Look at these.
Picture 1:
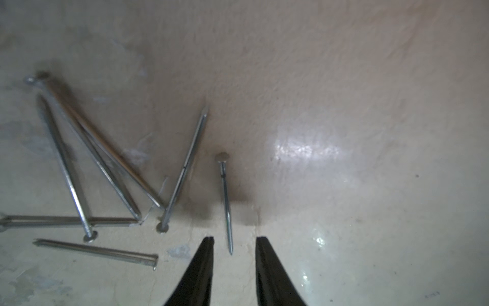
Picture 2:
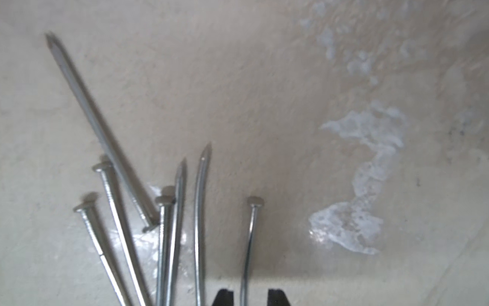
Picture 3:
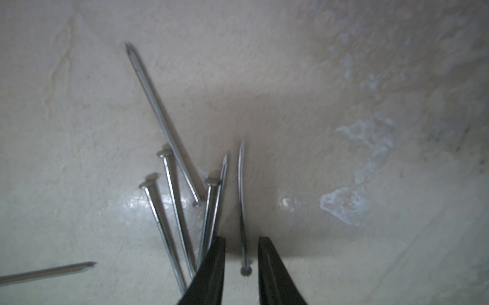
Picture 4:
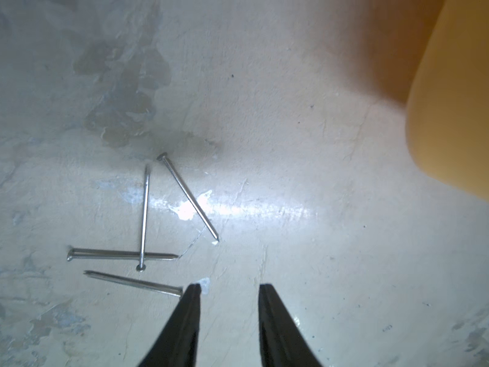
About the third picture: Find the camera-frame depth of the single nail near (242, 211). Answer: 3.8 inches
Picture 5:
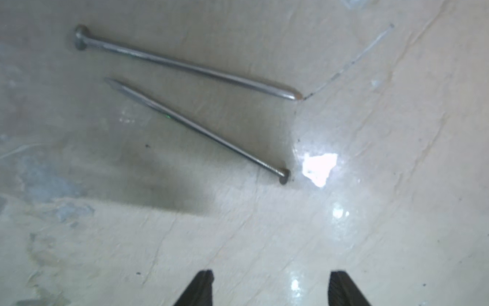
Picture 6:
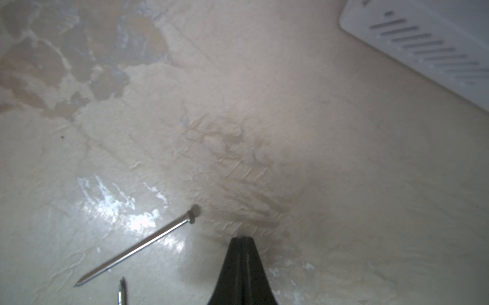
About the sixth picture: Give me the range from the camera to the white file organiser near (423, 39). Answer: 3.1 inches
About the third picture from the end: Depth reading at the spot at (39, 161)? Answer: 4.5 inches
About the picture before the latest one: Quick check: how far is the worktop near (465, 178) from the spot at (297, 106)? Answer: 4.3 inches
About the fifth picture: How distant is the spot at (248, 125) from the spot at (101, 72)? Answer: 2.0 inches
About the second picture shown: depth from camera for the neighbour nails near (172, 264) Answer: 4.3 inches
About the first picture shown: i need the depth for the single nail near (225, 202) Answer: 3.7 inches
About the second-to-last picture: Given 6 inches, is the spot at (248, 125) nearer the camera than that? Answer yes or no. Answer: yes
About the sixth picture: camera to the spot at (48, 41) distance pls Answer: 3.4 inches
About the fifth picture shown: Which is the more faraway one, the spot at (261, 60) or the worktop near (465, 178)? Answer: the worktop near (465, 178)
